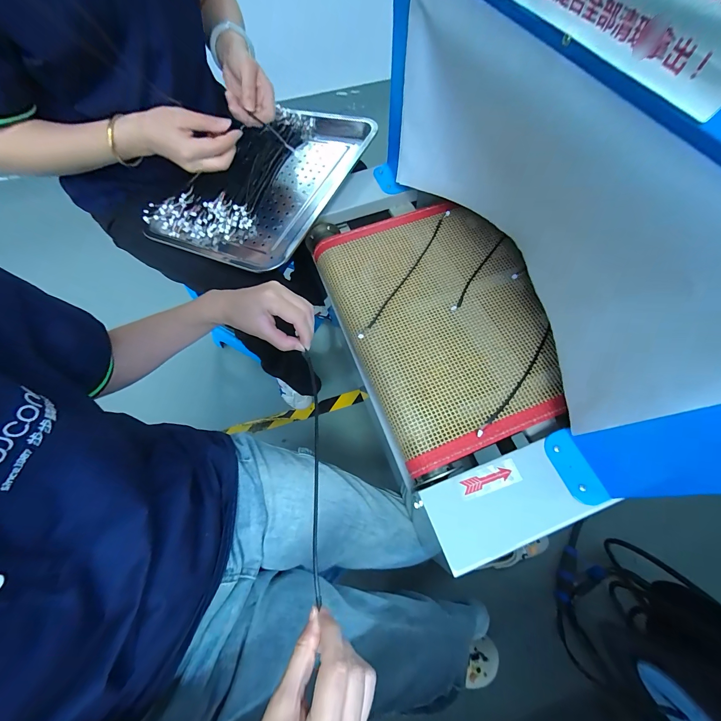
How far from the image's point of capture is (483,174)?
1.379ft

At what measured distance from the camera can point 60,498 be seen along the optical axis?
0.768 ft

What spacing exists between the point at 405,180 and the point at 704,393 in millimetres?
471

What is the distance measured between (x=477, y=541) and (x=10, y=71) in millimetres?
824

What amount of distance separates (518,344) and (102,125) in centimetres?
66.5

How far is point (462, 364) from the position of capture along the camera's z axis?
421mm

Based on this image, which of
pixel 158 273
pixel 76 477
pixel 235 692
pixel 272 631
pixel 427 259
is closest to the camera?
pixel 76 477

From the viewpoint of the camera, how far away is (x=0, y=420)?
8.18 inches

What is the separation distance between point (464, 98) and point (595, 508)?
49.1cm

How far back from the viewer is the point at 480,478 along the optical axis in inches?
13.73

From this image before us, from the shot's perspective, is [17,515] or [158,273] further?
[158,273]

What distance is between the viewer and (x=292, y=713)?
0.667 ft

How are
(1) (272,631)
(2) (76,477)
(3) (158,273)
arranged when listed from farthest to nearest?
(3) (158,273), (1) (272,631), (2) (76,477)

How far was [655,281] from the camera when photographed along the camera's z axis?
245mm

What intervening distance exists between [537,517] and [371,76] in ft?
6.391

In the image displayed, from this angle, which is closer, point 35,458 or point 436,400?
point 35,458

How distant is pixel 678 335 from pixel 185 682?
53.7cm

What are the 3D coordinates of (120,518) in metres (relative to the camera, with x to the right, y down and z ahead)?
(-0.206, 0.136, 0.268)

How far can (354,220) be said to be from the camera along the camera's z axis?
1.844 feet

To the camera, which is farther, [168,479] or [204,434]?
[204,434]

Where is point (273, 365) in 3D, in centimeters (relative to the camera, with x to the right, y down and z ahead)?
(-21.7, 1.3, 77.8)

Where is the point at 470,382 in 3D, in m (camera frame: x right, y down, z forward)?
(0.145, 0.029, 0.410)

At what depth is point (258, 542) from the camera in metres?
0.404
